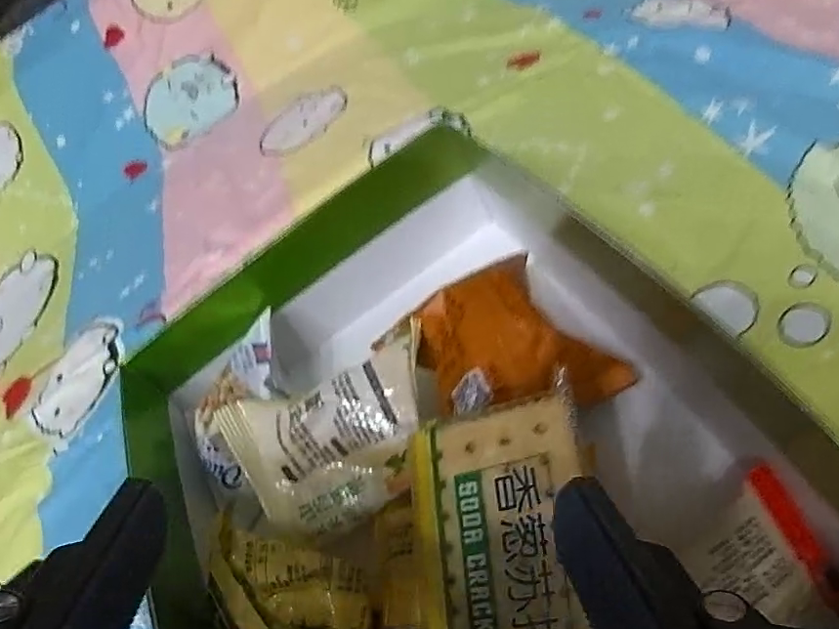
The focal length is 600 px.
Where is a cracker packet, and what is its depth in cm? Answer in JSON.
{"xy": [321, 459], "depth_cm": 22.4}
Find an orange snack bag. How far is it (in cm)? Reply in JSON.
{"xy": [490, 349], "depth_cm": 20.5}
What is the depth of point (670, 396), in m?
0.202
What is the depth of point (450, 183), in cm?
28.4
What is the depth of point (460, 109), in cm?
38.7
